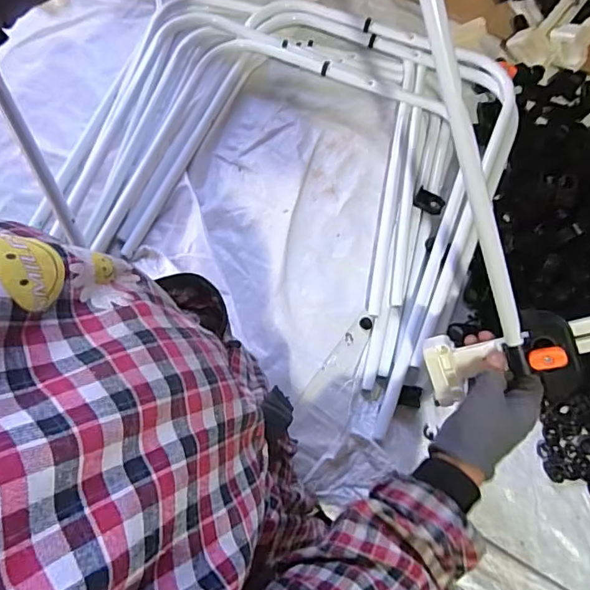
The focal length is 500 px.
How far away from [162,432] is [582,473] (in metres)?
0.581

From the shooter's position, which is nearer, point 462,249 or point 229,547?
point 229,547

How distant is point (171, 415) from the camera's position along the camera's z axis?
0.215 m

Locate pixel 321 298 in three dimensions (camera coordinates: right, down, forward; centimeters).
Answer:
(3.5, 0.4, 66.1)

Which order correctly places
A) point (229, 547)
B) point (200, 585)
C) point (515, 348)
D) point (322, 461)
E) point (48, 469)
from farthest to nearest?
point (322, 461), point (515, 348), point (229, 547), point (200, 585), point (48, 469)

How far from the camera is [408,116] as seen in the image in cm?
72.7

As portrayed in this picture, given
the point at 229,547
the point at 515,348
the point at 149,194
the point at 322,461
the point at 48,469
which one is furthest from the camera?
the point at 149,194

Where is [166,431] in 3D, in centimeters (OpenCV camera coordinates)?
(-5.3, 5.6, 20.9)

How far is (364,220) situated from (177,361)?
1.655 feet

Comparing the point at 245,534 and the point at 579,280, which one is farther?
the point at 579,280

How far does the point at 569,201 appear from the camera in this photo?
659mm

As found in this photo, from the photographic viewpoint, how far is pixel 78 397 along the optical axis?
0.616 ft

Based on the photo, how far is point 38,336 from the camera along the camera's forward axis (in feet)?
0.659

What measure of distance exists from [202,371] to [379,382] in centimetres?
41.2

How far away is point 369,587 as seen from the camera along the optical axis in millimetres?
354

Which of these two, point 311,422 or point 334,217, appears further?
point 334,217

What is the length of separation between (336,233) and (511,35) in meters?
0.426

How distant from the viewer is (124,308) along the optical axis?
0.242 m

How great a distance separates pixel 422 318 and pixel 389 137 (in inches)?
11.69

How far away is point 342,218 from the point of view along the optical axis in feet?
2.290

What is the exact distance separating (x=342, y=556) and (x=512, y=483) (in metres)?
0.319

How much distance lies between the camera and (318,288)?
665mm

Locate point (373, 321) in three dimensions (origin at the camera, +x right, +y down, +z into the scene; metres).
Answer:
(0.100, 0.033, 0.640)
